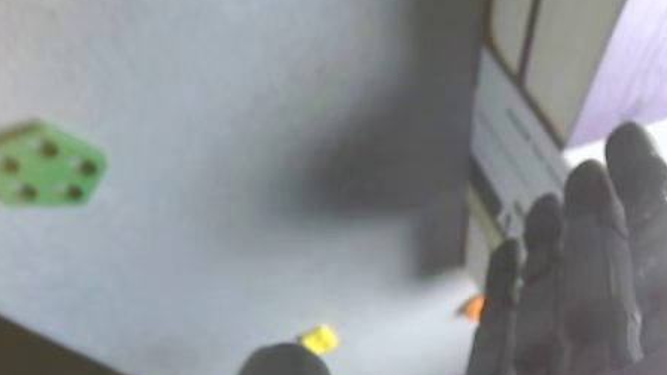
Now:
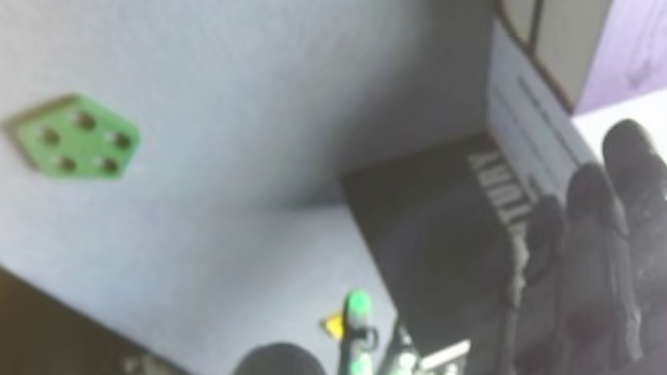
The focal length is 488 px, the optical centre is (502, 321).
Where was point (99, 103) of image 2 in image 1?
[62, 129]
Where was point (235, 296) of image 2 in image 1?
[208, 316]
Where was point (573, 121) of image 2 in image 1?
[564, 155]
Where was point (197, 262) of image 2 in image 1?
[167, 284]
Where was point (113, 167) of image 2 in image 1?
[78, 193]
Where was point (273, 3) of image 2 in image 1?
[251, 28]
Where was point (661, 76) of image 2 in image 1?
[653, 111]
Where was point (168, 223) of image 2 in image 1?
[138, 247]
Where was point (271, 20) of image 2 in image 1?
[250, 45]
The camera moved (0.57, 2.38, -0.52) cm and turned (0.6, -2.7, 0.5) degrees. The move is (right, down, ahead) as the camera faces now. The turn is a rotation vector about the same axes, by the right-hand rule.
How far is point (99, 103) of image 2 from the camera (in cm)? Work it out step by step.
Same point in image 1: (62, 129)
Lens distortion: too large to triangulate
Depth ≈ 24.7 cm
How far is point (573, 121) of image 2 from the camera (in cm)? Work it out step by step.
Same point in image 1: (564, 155)
Lens distortion: small
Corrected for the turn = (564, 155) rotated by (-0.6, 2.7, -0.5) degrees = (586, 159)
Parallax in y = 159 - 121 = 38 px
Pixels from centre = 159 - 321 = -162 px
Depth = (focal length * move down - pixels from centre * move ahead) / parallax = (488 * 2.38 - (-162) * (-0.52)) / 38 = (1161.44 - 84.24) / 38 = 1077.2 / 38 = 28.3 cm
